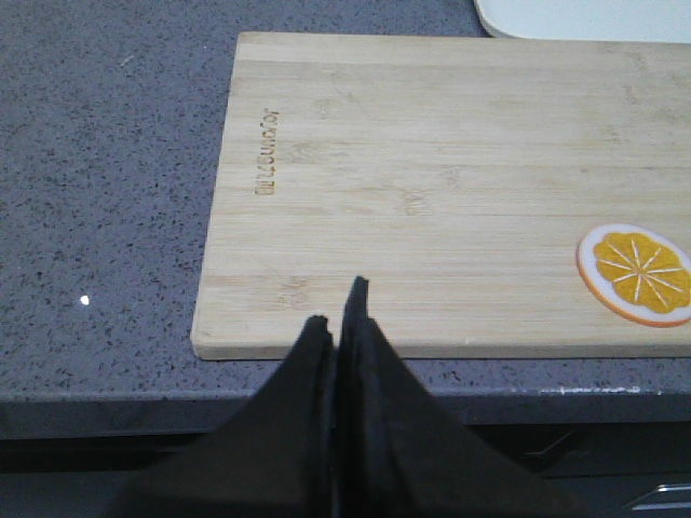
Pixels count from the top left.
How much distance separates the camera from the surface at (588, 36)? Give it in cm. 42.0 cm
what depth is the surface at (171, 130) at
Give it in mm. 331 mm
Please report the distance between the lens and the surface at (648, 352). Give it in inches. 9.5 in
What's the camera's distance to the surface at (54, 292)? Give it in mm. 255 mm
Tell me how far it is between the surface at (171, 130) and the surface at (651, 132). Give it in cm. 29.6 cm
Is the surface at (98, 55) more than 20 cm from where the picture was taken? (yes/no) yes
